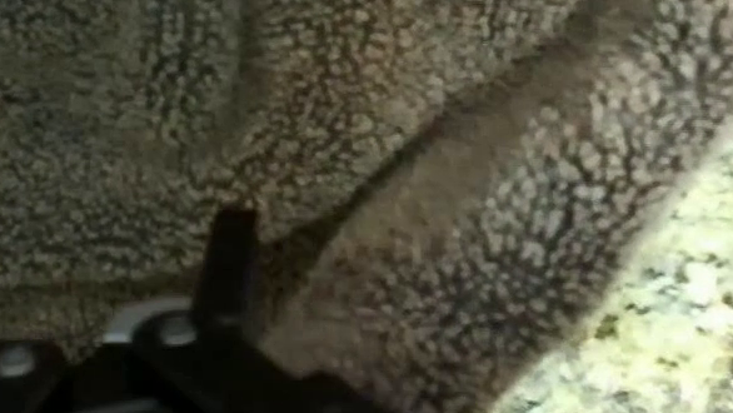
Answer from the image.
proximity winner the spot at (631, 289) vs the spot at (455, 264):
the spot at (455, 264)
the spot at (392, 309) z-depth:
0.162 meters
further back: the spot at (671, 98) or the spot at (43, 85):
the spot at (43, 85)
